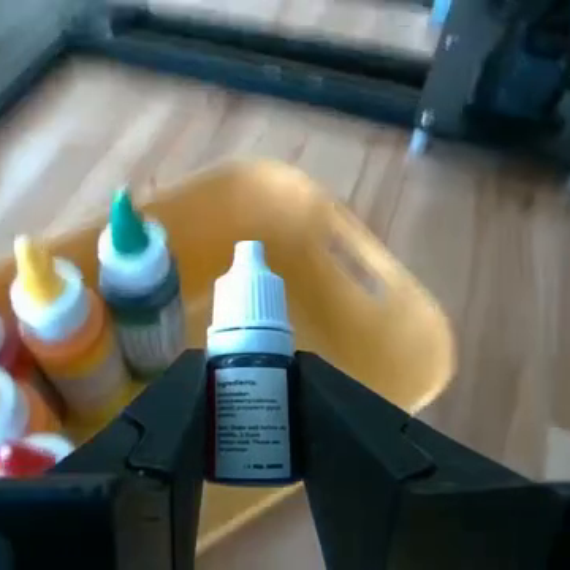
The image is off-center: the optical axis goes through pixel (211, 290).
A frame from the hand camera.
Q: pos of the dark food coloring bottle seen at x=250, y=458 relative to cam, x right, y down, z forward, in inches
A: (0.3, 1.2, 3.5)
